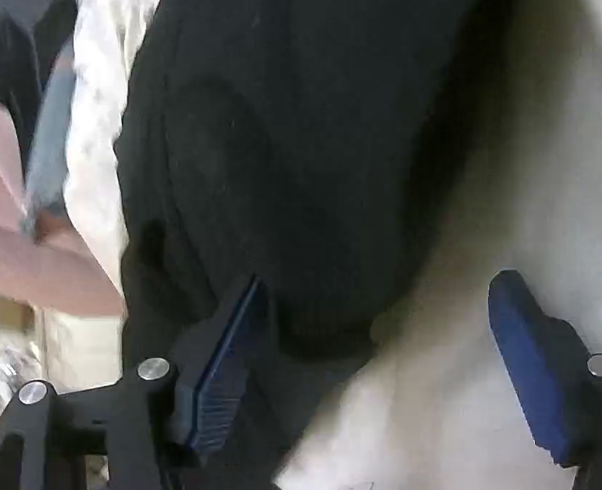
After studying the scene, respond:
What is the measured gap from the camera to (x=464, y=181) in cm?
12.2

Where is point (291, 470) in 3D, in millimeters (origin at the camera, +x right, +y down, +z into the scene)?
(-10, 122, 219)

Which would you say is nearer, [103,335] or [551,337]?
[551,337]

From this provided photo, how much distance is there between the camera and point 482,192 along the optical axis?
117 mm

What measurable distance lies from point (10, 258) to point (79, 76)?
0.434 m

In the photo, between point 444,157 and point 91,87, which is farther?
point 91,87

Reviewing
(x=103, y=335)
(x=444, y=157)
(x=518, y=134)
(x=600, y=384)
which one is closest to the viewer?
(x=600, y=384)

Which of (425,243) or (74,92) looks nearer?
(425,243)

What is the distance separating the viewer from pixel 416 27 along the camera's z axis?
10.3cm

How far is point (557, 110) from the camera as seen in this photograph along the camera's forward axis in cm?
9.2

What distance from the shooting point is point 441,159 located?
12.8 centimetres

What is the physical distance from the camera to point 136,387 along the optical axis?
0.263 feet

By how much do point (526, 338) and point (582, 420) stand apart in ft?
0.082

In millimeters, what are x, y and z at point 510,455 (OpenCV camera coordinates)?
(57, 64, 108)

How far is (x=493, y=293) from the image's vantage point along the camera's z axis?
10.2 centimetres

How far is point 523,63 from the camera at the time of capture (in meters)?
0.100

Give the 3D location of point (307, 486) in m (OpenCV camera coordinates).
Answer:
(-0.002, 0.125, 0.205)

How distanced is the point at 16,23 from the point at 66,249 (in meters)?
0.582

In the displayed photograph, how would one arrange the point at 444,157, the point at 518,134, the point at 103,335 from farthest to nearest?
the point at 103,335
the point at 444,157
the point at 518,134

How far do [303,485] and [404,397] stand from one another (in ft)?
0.333

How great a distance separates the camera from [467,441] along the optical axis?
0.403 feet

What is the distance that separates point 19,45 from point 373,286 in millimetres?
1155

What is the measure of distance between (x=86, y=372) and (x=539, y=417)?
2.730 m
